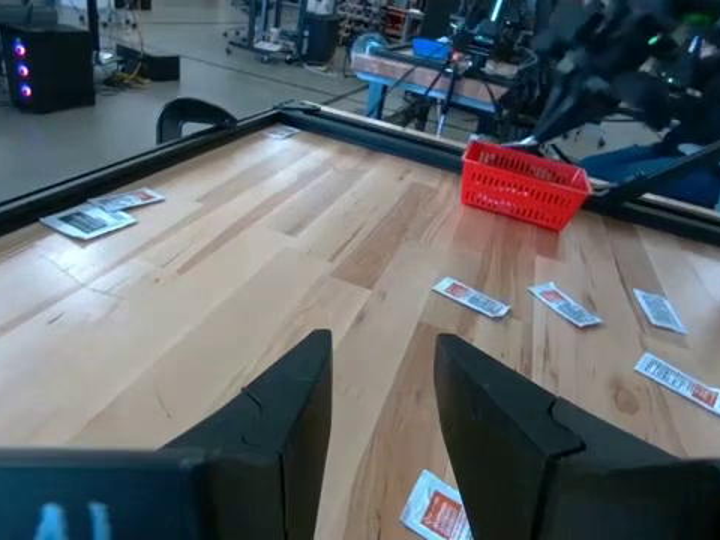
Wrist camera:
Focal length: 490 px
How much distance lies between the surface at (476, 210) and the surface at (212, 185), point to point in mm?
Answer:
about 318 millimetres
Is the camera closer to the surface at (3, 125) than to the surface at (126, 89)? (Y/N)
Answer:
Y
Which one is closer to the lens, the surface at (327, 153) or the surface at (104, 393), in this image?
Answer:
the surface at (104, 393)
